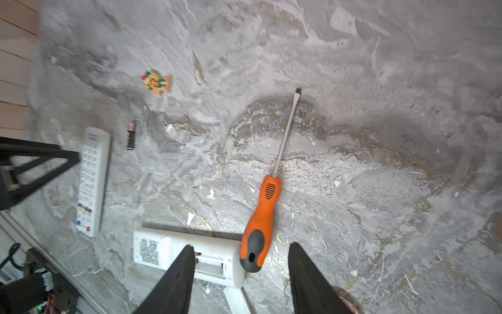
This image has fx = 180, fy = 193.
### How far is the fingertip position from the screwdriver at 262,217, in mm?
101

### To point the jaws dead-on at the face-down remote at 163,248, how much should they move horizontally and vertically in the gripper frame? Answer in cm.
left by 10.5, down by 13.5

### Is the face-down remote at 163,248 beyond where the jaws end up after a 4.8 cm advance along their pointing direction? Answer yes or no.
yes

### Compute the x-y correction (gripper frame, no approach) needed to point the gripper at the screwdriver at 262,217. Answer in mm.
right by 27, down by 56

